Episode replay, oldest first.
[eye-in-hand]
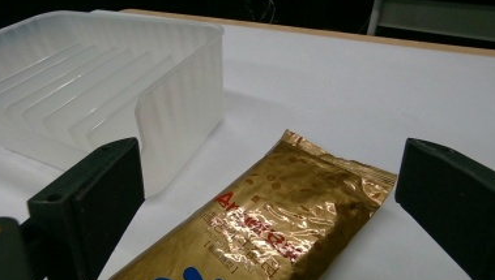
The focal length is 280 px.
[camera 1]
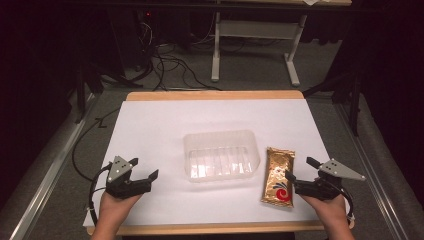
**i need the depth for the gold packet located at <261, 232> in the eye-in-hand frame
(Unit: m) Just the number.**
0.169

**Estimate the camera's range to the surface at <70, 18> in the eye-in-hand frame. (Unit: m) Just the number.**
0.307

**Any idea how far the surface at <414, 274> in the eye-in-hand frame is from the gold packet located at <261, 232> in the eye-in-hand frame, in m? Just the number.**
0.096

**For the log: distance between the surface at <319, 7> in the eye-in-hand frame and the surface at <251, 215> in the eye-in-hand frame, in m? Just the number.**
1.791

